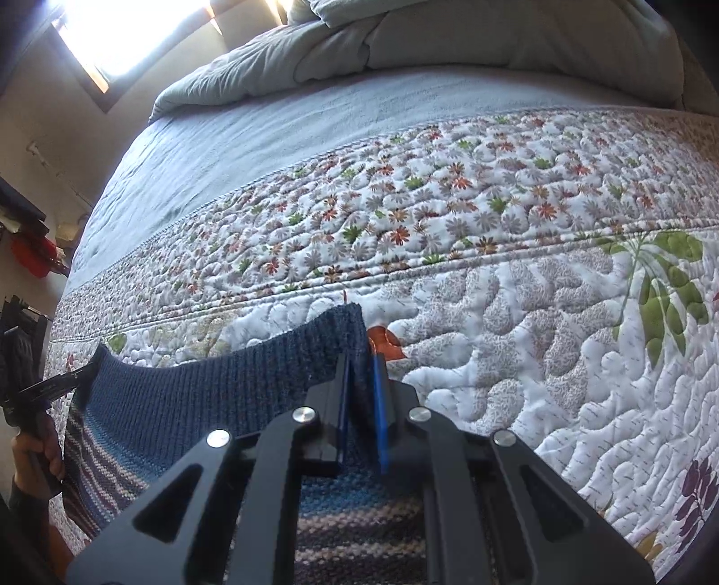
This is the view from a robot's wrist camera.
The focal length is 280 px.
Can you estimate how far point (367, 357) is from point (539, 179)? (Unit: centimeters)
16.7 centimeters

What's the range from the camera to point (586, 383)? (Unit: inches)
4.0 inches

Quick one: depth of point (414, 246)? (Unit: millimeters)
168 millimeters

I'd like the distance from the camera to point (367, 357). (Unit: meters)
0.135 meters

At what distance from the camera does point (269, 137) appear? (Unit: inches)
13.2 inches

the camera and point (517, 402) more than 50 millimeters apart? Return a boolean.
true

